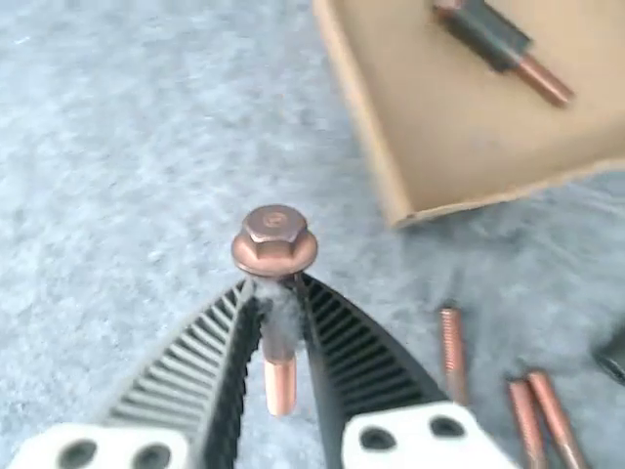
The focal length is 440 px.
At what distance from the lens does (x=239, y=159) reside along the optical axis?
0.737 feet

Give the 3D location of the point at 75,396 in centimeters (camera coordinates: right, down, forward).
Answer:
(-11.5, 7.7, 21.5)

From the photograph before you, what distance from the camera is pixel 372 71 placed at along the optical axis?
23.2 cm

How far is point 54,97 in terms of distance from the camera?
0.236 m

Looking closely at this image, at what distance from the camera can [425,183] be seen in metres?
0.223

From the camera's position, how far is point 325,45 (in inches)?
8.97

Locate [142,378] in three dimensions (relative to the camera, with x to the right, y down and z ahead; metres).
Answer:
(-0.035, 0.029, 0.090)

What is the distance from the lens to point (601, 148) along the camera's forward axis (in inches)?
8.60

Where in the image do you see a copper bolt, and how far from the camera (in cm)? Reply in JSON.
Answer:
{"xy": [274, 247], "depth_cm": 10.7}

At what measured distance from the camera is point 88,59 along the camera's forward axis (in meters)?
0.237

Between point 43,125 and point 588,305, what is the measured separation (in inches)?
11.22

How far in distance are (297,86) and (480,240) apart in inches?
4.69

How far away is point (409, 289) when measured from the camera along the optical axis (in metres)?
0.207

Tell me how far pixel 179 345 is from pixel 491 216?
163 millimetres

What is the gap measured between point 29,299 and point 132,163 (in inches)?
3.35
